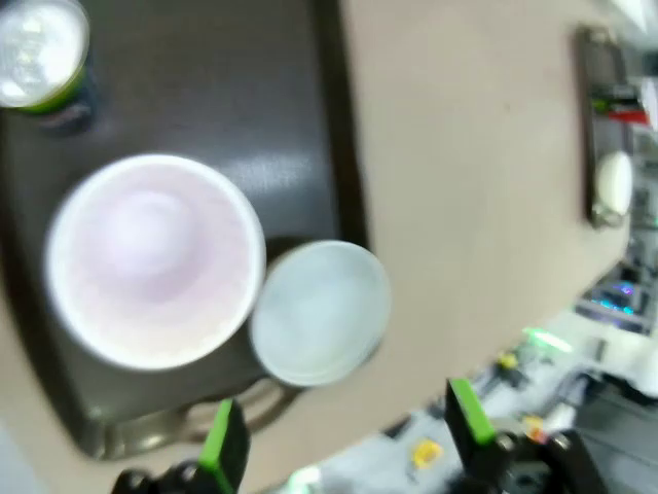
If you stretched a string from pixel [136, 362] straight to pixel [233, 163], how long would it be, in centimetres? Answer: Approximately 16.4 centimetres.
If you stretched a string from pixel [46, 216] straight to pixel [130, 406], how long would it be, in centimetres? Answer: Approximately 16.2 centimetres.
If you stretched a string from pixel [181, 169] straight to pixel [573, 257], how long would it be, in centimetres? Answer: Approximately 66.7 centimetres.
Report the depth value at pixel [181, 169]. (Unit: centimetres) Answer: About 15.3 centimetres.
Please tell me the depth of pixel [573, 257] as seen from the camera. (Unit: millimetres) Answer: The camera is 580 millimetres from pixel [573, 257].
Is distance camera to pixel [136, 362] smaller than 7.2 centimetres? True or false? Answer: False.
